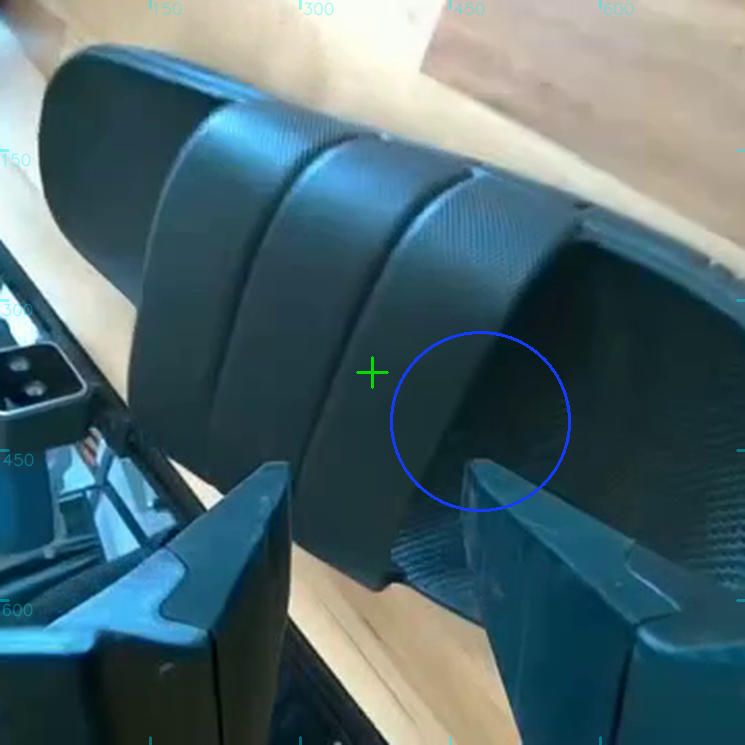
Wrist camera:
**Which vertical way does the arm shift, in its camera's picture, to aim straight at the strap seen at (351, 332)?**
Up, in the camera frame.

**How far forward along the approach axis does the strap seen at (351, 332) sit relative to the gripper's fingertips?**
The strap seen at (351, 332) is 3.6 cm ahead.

